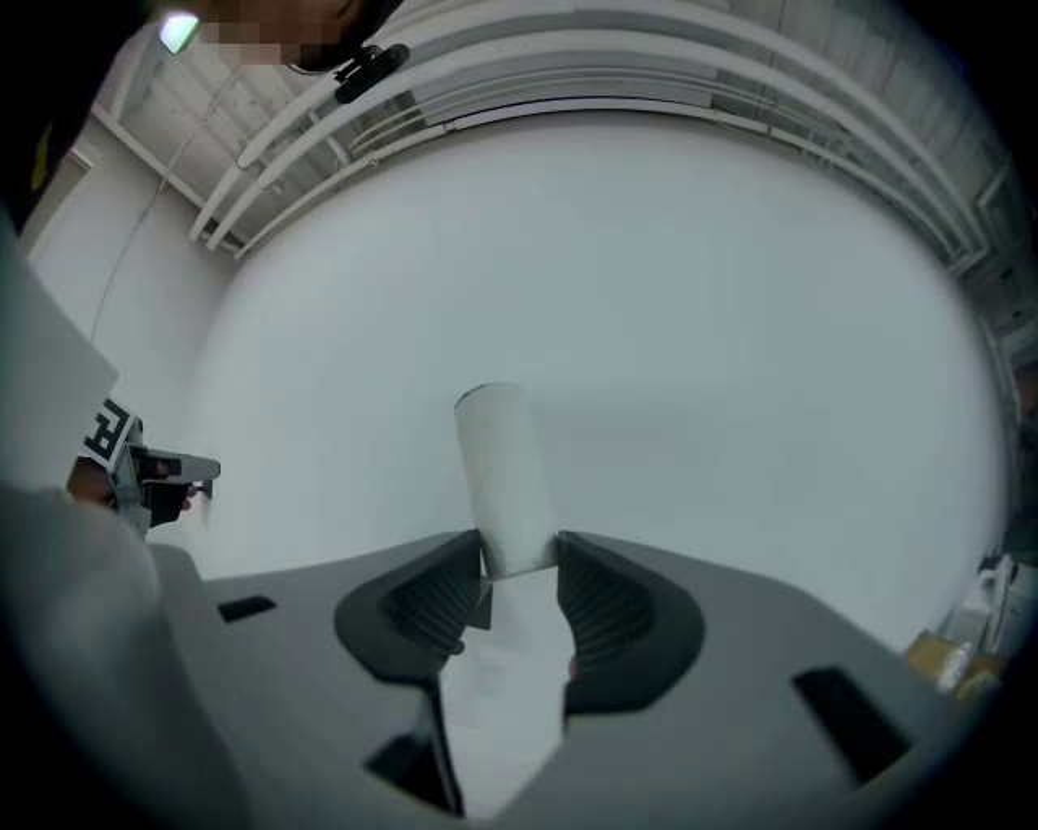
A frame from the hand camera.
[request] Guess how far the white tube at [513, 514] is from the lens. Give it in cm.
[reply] The depth is 10.9 cm.
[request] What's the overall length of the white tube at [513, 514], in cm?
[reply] 9.3 cm or so.
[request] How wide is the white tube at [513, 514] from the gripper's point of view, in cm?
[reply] 3.7 cm wide.
